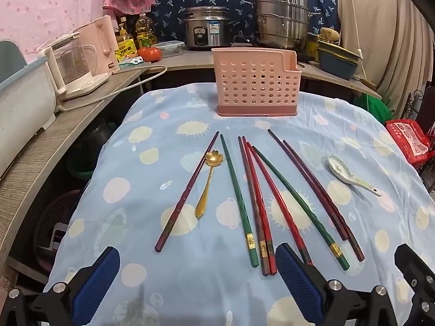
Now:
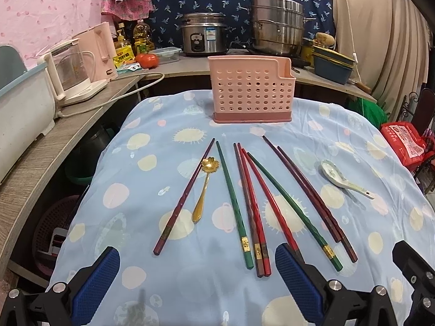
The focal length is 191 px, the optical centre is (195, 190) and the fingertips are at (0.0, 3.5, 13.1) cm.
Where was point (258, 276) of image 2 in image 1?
[263, 275]
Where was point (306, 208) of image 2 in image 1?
[313, 204]
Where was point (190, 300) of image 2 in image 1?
[192, 300]
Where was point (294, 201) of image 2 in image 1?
[301, 197]
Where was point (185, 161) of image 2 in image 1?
[188, 154]
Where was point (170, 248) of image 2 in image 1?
[172, 244]
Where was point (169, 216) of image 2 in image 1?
[171, 211]
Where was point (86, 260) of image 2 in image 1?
[84, 256]
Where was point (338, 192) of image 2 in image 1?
[345, 189]
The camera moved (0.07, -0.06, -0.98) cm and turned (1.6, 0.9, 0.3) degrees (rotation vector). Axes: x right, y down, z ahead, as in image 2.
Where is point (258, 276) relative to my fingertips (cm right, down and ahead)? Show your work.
Same point in image 1: (263, 275)
Lens distortion: too large to triangulate
Estimated depth ≈ 18.6 cm
Right of the camera ≈ 6.8 cm
Down from the camera ≈ 9.5 cm
Offset = (right, down, depth) − fingertips = (6.8, 9.5, 18.6) − (0.0, 3.5, 13.1) = (6.8, 6.0, 5.5) cm
Would the fingertips close on that exact spot? no
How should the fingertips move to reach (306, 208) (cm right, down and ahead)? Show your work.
Same point in image 1: (313, 204)
Lens distortion: too large to triangulate
Estimated depth ≈ 23.7 cm
Right of the camera ≈ 15.7 cm
Down from the camera ≈ 2.7 cm
Offset = (right, down, depth) − fingertips = (15.7, 2.7, 23.7) − (0.0, 3.5, 13.1) = (15.7, -0.8, 10.6) cm
Would the fingertips close on that exact spot? no
